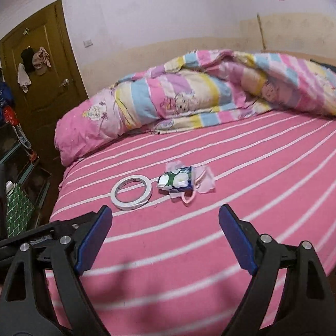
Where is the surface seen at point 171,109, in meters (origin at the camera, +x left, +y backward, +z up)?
(-0.014, -0.577, 0.221)

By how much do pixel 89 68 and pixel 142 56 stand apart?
56.5cm

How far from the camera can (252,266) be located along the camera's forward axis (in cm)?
6.0

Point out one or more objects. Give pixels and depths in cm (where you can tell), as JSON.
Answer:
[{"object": "pink striped bed", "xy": [255, 181], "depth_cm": 31.2}, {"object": "crumpled pink wrapper", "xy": [206, 181], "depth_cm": 33.8}, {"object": "brown door", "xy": [43, 77], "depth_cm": 106.2}, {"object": "white tape ring", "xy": [130, 192]}]

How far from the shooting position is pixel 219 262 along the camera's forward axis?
0.658 feet

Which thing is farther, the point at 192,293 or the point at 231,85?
the point at 231,85

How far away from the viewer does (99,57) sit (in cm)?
122.1

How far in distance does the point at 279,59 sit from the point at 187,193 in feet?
2.814

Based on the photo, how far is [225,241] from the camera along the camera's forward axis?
226 mm

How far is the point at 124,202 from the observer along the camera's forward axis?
33.8cm

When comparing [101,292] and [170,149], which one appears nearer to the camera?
[101,292]

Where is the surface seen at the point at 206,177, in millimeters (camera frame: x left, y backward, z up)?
(-84, -342, -22)

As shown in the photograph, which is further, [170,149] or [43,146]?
[43,146]

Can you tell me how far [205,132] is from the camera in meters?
0.537

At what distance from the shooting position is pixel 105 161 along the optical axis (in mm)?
521

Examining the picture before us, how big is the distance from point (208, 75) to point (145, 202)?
576 millimetres

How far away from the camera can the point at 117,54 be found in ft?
4.173

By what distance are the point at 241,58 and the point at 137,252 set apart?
71.5 cm
